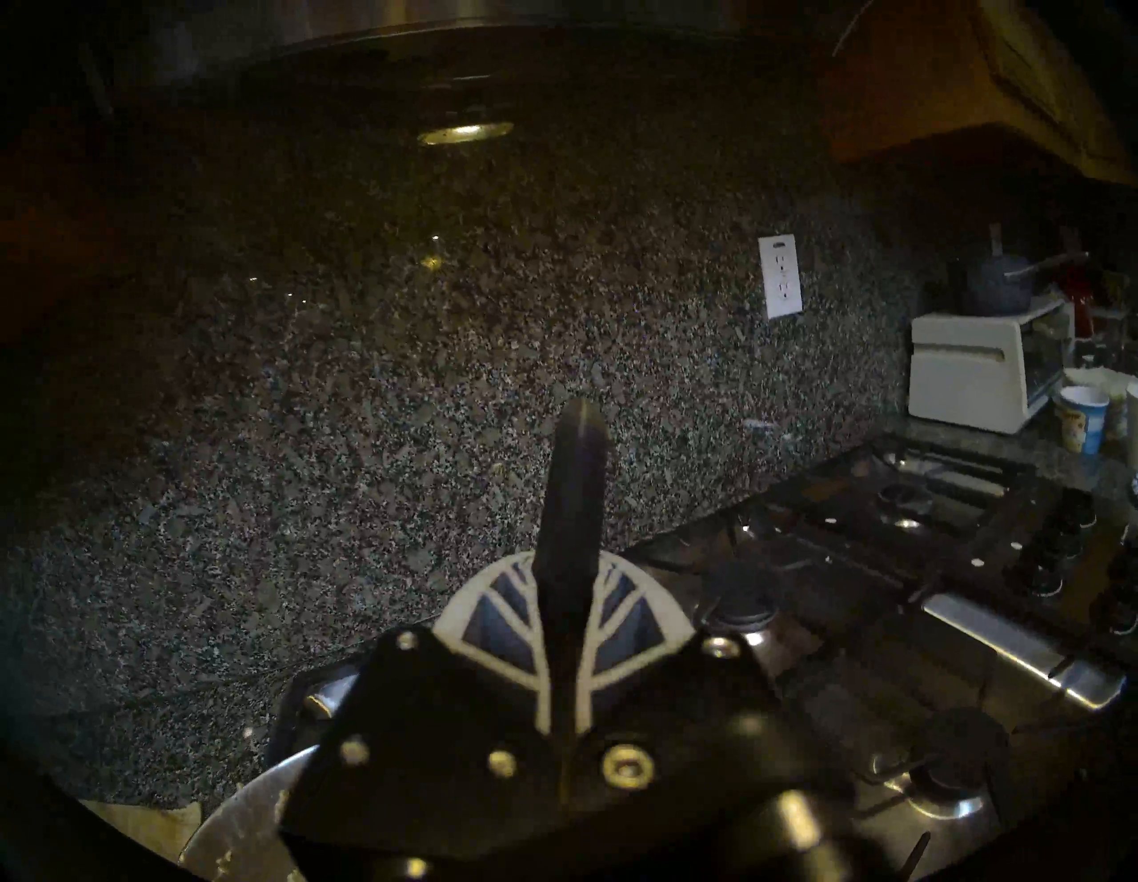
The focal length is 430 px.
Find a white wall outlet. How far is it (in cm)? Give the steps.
Location: (776, 249)
Endpoints: (776, 236), (785, 315)
Apparent span = sqrt((785 - 776)^2 + (315 - 236)^2) = 80 px
Actual span ≈ 11.2 cm
Depth = focal length * actual span / apparent span = 430 * 11.2 / 80 = 60.2 cm
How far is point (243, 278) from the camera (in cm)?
37.6
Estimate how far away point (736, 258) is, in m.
0.558
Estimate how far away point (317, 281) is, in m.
0.401
